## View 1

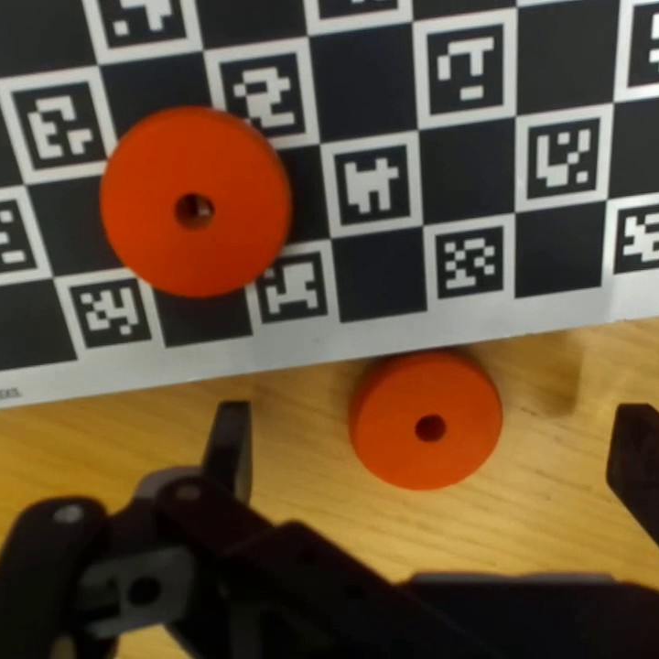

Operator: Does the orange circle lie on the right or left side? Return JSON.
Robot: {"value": "left"}
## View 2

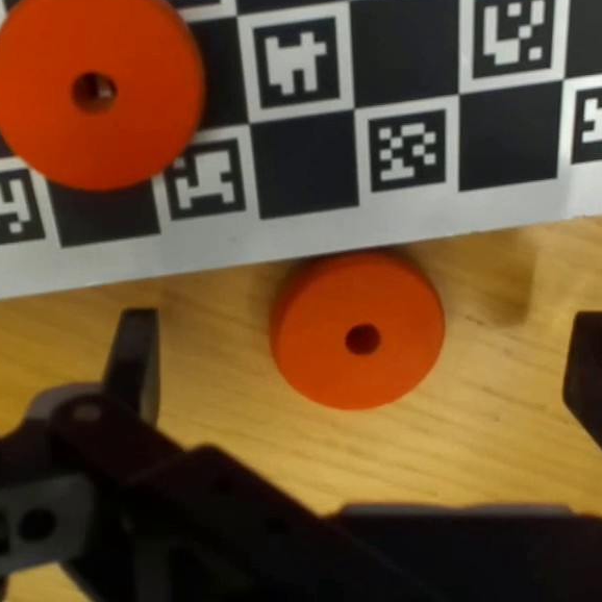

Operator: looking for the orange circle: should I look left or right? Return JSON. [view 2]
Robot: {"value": "left"}
